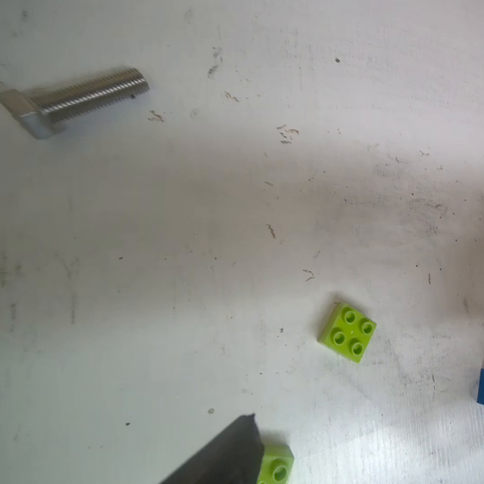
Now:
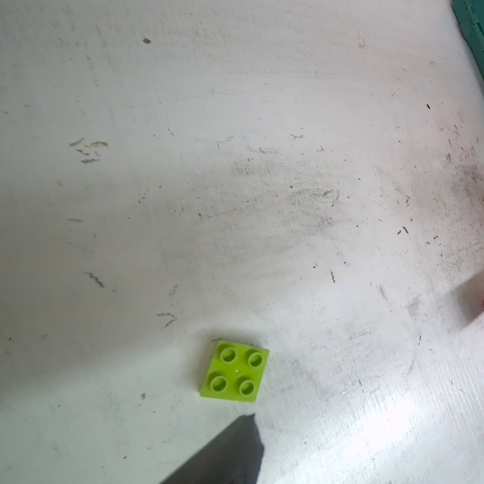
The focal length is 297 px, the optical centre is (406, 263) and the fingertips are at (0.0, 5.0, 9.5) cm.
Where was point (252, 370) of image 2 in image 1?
[363, 336]
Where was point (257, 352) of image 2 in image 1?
[369, 322]
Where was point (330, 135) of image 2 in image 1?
[449, 158]
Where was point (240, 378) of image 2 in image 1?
[353, 339]
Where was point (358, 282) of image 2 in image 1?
[447, 289]
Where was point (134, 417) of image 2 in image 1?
[272, 345]
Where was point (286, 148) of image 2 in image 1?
[414, 161]
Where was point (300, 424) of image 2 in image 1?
[382, 396]
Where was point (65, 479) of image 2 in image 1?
[223, 374]
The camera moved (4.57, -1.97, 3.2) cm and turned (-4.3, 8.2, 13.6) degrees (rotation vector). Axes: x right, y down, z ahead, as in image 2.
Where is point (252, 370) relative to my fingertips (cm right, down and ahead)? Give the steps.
In image 1: (363, 336)
Lens distortion: small
With the camera's turn undone = (363, 336) rotated by (4.3, -8.2, -13.6) degrees = (336, 328)
Shift in x = 336 - 252 = 84 px
Pixels from centre = 336 - 406 = -70 px
Depth = (focal length * move right - pixels from centre * move ahead) / shift = (297 * 4.57 - (-70) * 3.2) / 84 = (1357.29 - (-224)) / 84 = 1581.29 / 84 = 18.8 cm
Right of the camera: about -9.7 cm
Down from the camera: about 6.3 cm
Offset = (right, down, depth) - fingertips = (-9.7, 6.3, 18.8) - (0.0, 5.0, 9.5) = (-9.7, 1.3, 9.3) cm
Between the fingers? no
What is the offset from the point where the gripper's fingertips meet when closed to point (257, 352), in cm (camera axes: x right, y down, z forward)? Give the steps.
In image 1: (369, 322)
Lens distortion: small
With the camera's turn undone = (369, 322) rotated by (4.3, -8.2, -13.6) degrees = (339, 313)
Shift in x = 339 - 257 = 82 px
Pixels from centre = 339 - 406 = -67 px
Depth = (focal length * move right - pixels from centre * move ahead) / shift = (297 * 4.57 - (-67) * 3.2) / 82 = (1357.29 - (-214.4)) / 82 = 1571.69 / 82 = 19.2 cm
Right of the camera: about -9.7 cm
Down from the camera: about 5.3 cm
Offset = (right, down, depth) - fingertips = (-9.7, 5.3, 19.2) - (0.0, 5.0, 9.5) = (-9.7, 0.3, 9.7) cm
Between the fingers? no
